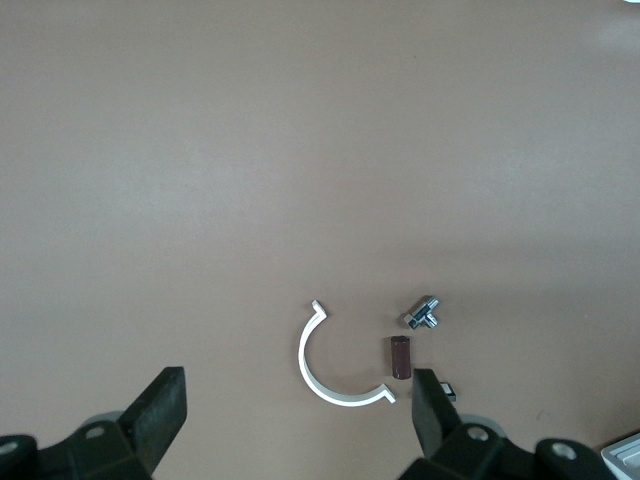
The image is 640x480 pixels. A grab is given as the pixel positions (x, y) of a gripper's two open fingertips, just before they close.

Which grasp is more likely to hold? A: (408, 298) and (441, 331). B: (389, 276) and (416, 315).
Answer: A

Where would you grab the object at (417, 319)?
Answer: [[412, 301], [436, 328]]

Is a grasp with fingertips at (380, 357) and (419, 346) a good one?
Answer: Yes

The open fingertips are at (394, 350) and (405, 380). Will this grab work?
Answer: No

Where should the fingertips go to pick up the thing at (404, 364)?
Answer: [[384, 357], [414, 354]]

